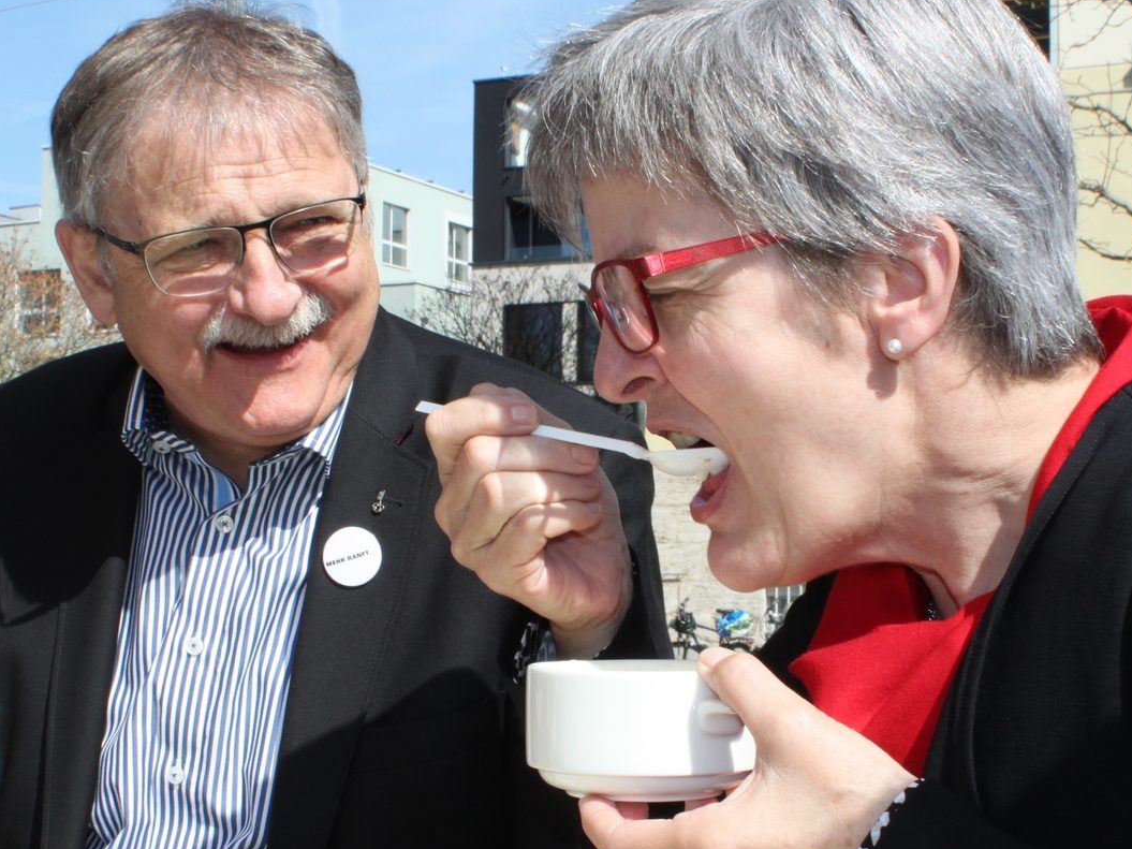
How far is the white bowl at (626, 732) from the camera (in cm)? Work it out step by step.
Edges: (525, 739), (754, 739)
Physical size ≈ 19.3 cm
Size in pixels = 754 − 525 = 229 px
Focal length ≈ 1550 px
Depth = focal length × physical size / size in pixels = 1550 × 19.3 / 229 = 130.6 cm
